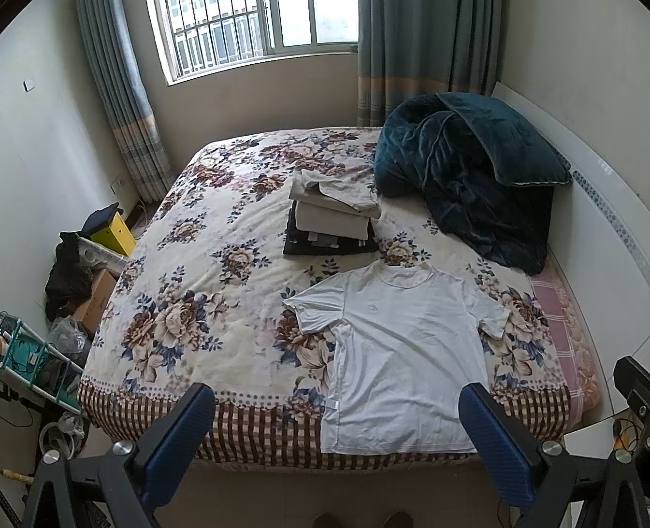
Tell me how far it is between the spot at pixel (226, 431) and the spot at pixel (529, 408).
[A] 58.0 inches [B] 33.2 inches

B

The spot at pixel (529, 408) and the spot at pixel (535, 87): how much farther off is the second one?
[A] 18.1 inches [B] 64.1 inches [C] 34.0 inches

A

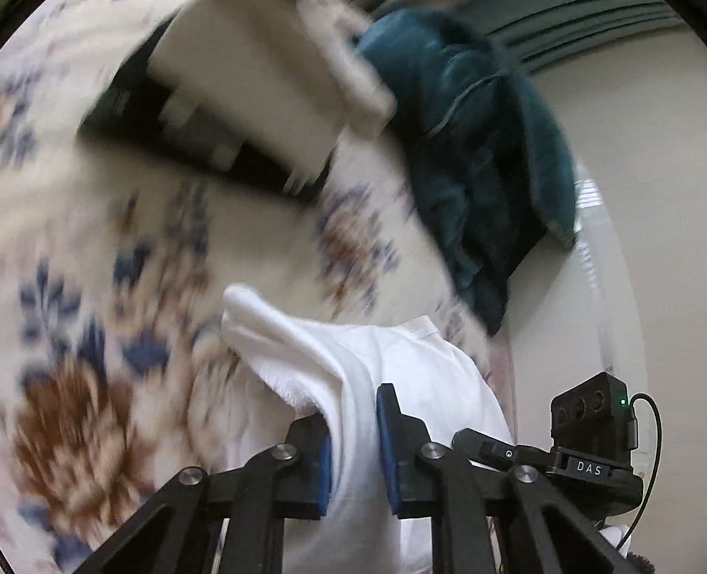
Tell me how far it is between the spot at pixel (423, 93) and the spot at pixel (157, 114).
[A] 11.5 inches [B] 42.1 inches [C] 80.3 inches [D] 22.0 inches

D

The spot at pixel (182, 503) and the spot at pixel (568, 165): how much farther off is the second one?
[A] 6.4 inches [B] 12.8 inches [C] 25.7 inches

C

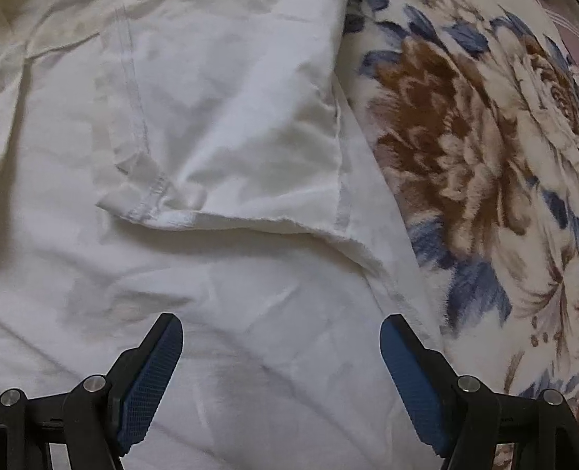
Tell me how far it is between the spot at pixel (514, 157) and the spot at pixel (141, 141).
[A] 10.4 inches [B] 38.2 inches [C] 19.9 inches

A

